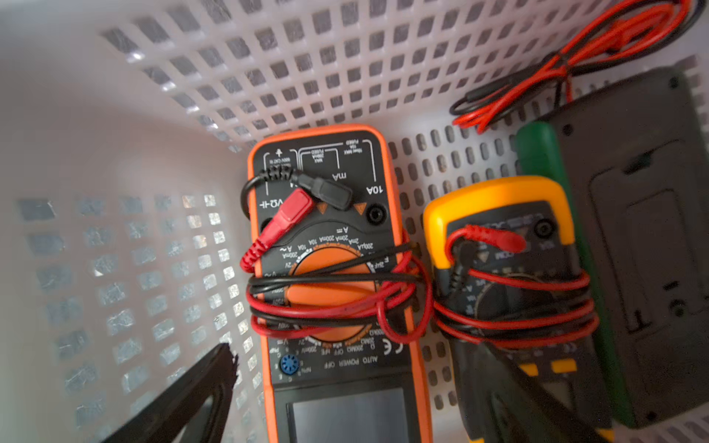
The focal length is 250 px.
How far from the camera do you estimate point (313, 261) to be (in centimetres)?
11.8

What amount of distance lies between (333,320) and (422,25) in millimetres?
119

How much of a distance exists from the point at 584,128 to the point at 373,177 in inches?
4.03

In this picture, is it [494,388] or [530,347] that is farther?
[530,347]

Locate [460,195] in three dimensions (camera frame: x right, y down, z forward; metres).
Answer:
(0.054, -0.010, 0.122)

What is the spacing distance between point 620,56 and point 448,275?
0.428 ft

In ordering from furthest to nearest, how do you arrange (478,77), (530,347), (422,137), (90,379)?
(422,137), (478,77), (530,347), (90,379)

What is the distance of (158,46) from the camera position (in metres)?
0.08

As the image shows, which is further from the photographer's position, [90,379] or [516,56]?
[516,56]

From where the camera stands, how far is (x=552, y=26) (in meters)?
0.11

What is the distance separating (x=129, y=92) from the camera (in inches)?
3.73

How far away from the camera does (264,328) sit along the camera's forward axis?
0.378 feet

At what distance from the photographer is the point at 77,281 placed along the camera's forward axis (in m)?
0.08

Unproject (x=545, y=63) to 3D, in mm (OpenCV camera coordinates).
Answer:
(101, -74, 129)

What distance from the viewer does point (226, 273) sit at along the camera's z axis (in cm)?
14.8

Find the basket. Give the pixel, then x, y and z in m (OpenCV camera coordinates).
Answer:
(269, 57), at (-0.032, -0.058, 0.097)

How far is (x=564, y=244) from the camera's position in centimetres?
11.2

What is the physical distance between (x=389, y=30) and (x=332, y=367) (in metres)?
0.14

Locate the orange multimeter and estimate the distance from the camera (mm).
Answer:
(325, 258), 118 mm
